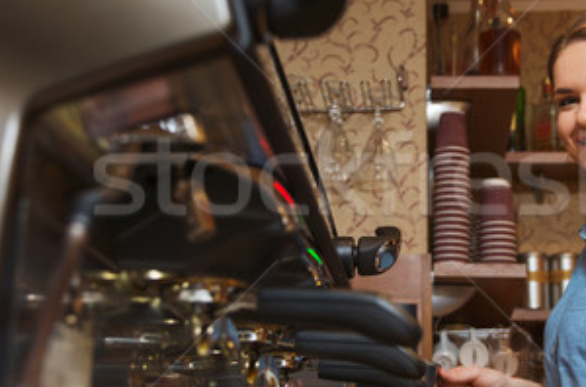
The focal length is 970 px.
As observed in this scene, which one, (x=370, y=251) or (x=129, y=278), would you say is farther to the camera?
(x=370, y=251)

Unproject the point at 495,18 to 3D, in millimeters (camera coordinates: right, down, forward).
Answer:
(517, -447, 2442)

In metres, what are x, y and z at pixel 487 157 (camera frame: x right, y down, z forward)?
(0.58, -0.11, 2.84)

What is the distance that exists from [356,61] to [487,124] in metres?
0.42

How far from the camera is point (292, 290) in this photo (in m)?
0.53

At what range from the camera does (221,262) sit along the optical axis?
23.7 inches

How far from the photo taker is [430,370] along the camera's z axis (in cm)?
122

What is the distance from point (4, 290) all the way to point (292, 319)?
16 cm

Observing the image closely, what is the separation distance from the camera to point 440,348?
234 cm

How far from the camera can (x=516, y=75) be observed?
2.37 metres

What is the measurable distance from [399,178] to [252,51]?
74.6 inches

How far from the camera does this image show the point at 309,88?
2415 millimetres

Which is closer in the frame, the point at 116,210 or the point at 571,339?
the point at 116,210

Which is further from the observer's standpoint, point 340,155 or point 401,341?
point 340,155

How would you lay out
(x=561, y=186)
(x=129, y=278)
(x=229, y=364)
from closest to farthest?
1. (x=129, y=278)
2. (x=229, y=364)
3. (x=561, y=186)

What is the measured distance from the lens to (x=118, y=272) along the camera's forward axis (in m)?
0.52

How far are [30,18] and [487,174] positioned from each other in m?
2.61

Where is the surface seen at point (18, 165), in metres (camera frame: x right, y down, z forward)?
(-0.11, -0.01, 0.41)

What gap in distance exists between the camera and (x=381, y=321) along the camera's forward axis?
0.49 metres

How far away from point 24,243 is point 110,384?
0.63ft

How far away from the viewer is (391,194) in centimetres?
234

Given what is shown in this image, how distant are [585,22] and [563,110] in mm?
124

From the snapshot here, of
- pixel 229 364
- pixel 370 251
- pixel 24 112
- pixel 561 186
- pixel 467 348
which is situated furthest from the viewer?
pixel 561 186
